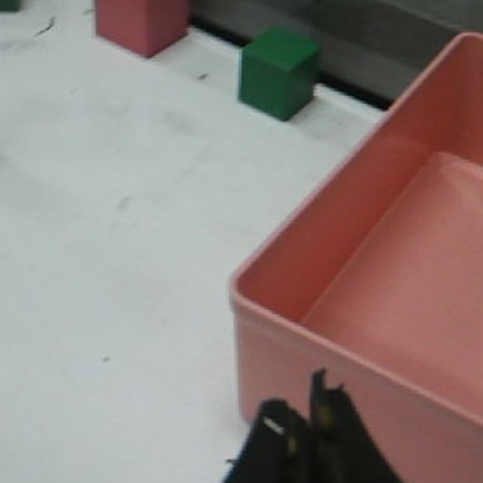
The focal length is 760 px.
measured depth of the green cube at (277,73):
60.2 centimeters
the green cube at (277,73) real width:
6.2 centimeters
